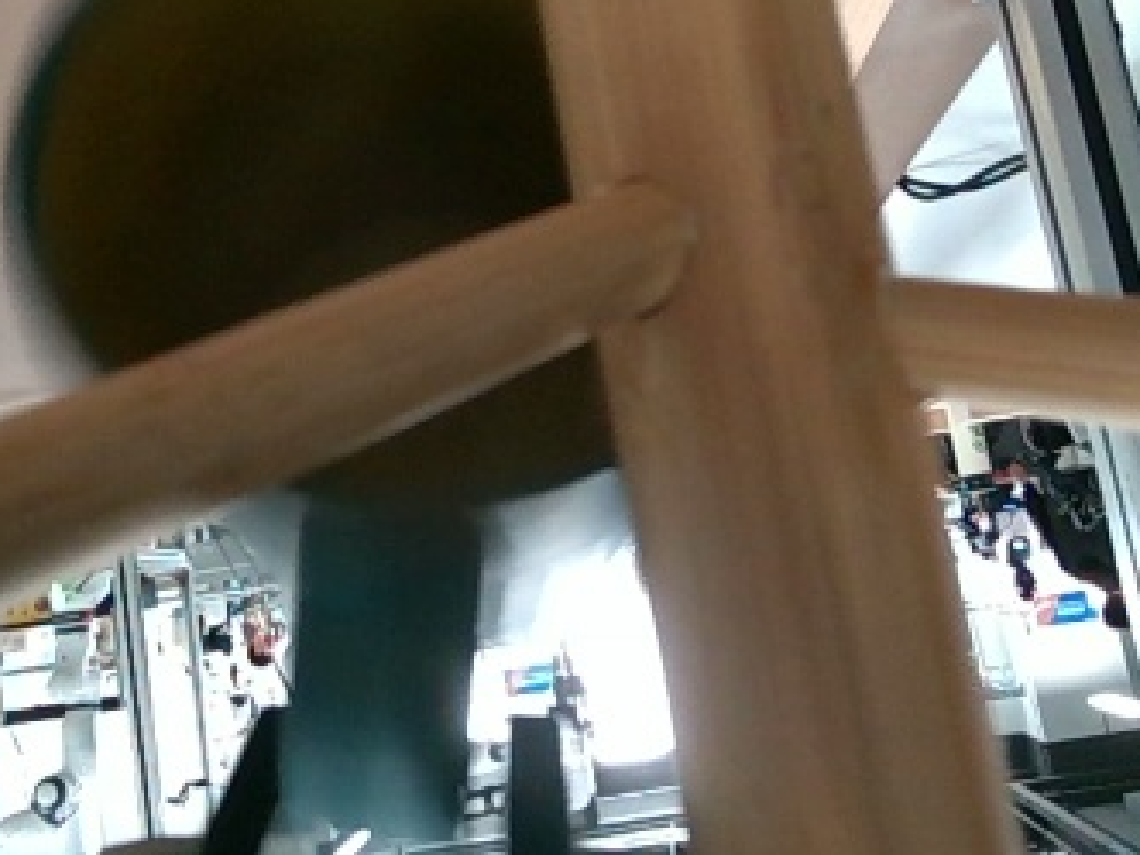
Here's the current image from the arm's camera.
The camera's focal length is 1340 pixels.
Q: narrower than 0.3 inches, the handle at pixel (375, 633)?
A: No
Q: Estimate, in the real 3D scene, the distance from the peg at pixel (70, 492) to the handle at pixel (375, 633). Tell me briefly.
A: approx 2.3 inches
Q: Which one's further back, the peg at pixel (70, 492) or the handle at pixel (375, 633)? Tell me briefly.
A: The handle is the farther one.
